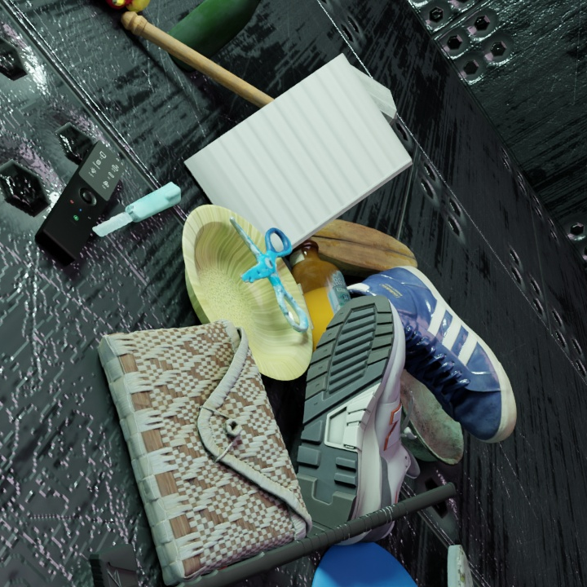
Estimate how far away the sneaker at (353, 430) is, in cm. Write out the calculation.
Edge pixels: (351, 299), (362, 516)
Physical size parallel to the image plane ~ 20.8 cm
Size in pixels = sqrt((362 - 351)**2 + (516 - 299)**2) = 217 px
Focal length ~ 750 px
Depth = focal length * physical size / size in pixels = 750 * 20.8 / 217 = 71.9 cm
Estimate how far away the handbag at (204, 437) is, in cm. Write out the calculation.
Edge pixels: (163, 328), (232, 564)
Physical size parallel to the image plane ~ 18.2 cm
Size in pixels = sqrt((232 - 163)**2 + (564 - 328)**2) = 246 px
Depth = focal length * physical size / size in pixels = 750 * 18.2 / 246 = 55.5 cm
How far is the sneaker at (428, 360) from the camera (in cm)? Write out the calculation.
Edge pixels: (369, 275), (510, 434)
Physical size parallel to the image plane ~ 23.5 cm
Size in pixels = sqrt((510 - 369)**2 + (434 - 275)**2) = 213 px
Depth = focal length * physical size / size in pixels = 750 * 23.5 / 213 = 82.7 cm
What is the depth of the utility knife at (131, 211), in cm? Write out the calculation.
Edge pixels: (95, 234), (180, 188)
Physical size parallel to the image plane ~ 8.7 cm
Size in pixels = sqrt((180 - 95)**2 + (234 - 188)**2) = 97 px
Depth = focal length * physical size / size in pixels = 750 * 8.7 / 97 = 67.3 cm
